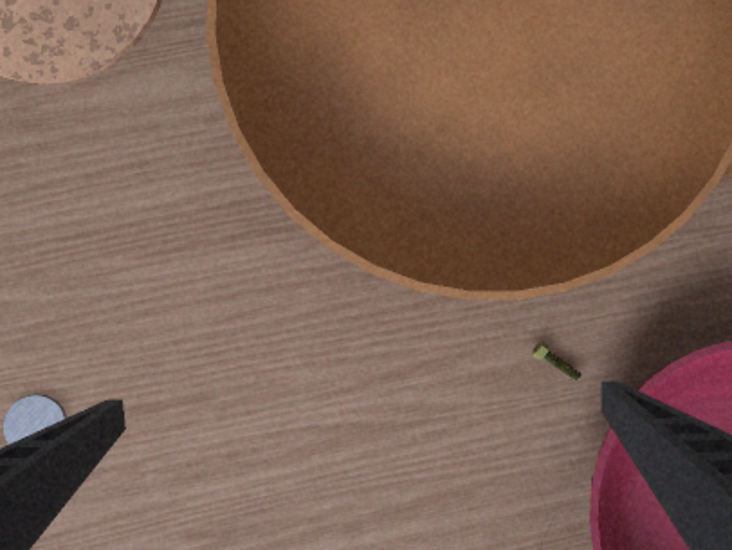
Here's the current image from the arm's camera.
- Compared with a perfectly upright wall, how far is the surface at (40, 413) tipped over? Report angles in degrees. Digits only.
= 90
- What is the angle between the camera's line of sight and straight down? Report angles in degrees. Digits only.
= 1
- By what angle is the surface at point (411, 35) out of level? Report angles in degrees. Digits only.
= 0
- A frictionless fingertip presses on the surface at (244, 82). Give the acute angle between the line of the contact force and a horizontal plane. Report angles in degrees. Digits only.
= 31
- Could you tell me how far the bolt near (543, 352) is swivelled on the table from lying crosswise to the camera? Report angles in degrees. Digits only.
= 35
